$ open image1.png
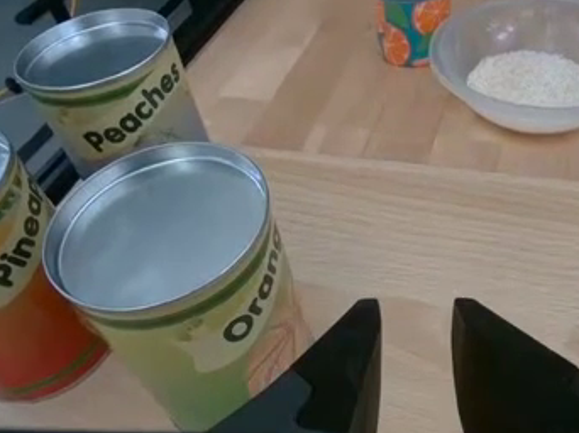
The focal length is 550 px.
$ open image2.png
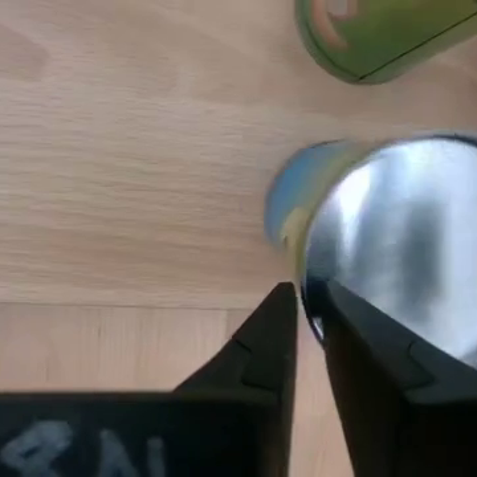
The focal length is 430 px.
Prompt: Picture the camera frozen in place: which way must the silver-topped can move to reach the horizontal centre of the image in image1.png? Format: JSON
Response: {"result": "right"}

